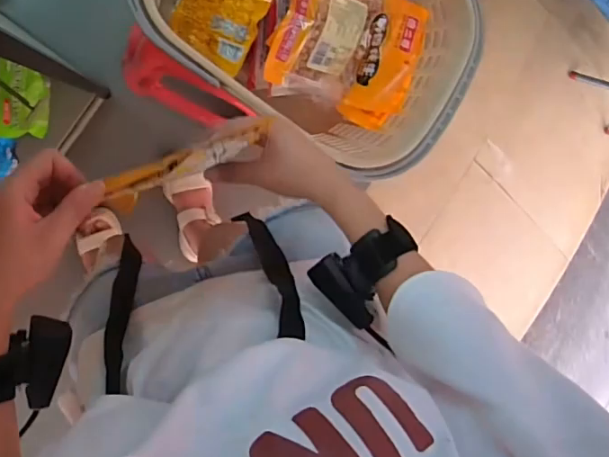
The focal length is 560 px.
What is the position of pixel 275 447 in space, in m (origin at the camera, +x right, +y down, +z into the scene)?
(-0.008, 0.103, 0.248)

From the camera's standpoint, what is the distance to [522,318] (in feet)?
6.370

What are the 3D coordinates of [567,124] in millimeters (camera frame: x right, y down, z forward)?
(958, -319, 1779)

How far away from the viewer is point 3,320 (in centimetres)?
32.3

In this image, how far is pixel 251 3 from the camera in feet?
2.032

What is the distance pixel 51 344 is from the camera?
0.377m

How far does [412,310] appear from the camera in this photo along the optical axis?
38.9 centimetres

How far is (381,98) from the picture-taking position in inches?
29.31

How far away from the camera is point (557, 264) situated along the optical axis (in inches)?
75.65

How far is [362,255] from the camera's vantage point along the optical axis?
449mm

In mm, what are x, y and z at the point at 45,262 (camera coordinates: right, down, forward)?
(-164, 24, 327)

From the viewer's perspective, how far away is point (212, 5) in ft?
2.131
